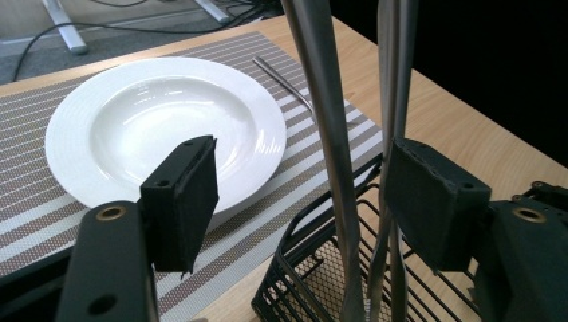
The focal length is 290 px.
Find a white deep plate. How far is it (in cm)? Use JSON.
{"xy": [157, 102], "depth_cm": 31.6}
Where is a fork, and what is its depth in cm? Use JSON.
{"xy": [257, 59], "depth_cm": 42.0}
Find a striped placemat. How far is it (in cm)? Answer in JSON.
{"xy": [42, 212], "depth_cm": 23.5}
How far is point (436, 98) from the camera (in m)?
0.445
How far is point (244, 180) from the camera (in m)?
0.253
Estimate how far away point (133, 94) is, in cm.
30.3
